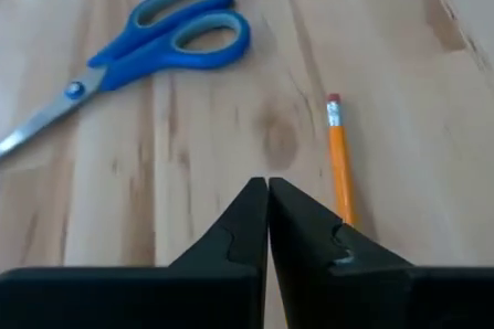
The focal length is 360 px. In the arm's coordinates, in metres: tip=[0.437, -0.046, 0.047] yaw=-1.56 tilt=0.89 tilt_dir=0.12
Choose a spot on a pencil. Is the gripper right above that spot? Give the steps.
Pencil: pixel (338, 135)
Going straight down, the gripper lands at: (282, 241)
Gap right in the image ≈ 0.031 m
Gap up in the image ≈ 0.049 m
Image right, in the arm's axes = (cos(yaw), sin(yaw)) = (cos(-1.56), sin(-1.56)) = (0.011, -1.000)
Image up, in the arm's axes = (-sin(yaw), cos(yaw)) = (1.000, 0.011)
Move = gap right × image right + gap up × image up = 0.031 × (0.011, -1.000) + 0.049 × (1.000, 0.011) = (0.049, -0.030) m
Goal = tip + move = (0.437, -0.046) + (0.049, -0.030) = (0.486, -0.076) m
Length of the move = √(0.049² + (-0.030)²) = 0.057 m
Lined up (within 0.02 m)? 0.057 ≥ 0.02, so no
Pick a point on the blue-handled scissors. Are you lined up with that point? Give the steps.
Blue-handled scissors: pixel (146, 51)
Going straight down, the gripper lands at: (282, 241)
Gap right in the image ≈ -0.072 m
Gap up in the image ≈ 0.107 m
Image right, in the arm's axes = (cos(yaw), sin(yaw)) = (cos(-1.56), sin(-1.56)) = (0.011, -1.000)
Image up, in the arm's axes = (-sin(yaw), cos(yaw)) = (1.000, 0.011)
Move = gap right × image right + gap up × image up = -0.072 × (0.011, -1.000) + 0.107 × (1.000, 0.011) = (0.106, 0.073) m
Goal = tip + move = (0.437, -0.046) + (0.106, 0.073) = (0.543, 0.027) m
Length of the move = √(0.106² + 0.073²) = 0.129 m
Lined up (within 0.02 m)? 0.129 ≥ 0.02, so no
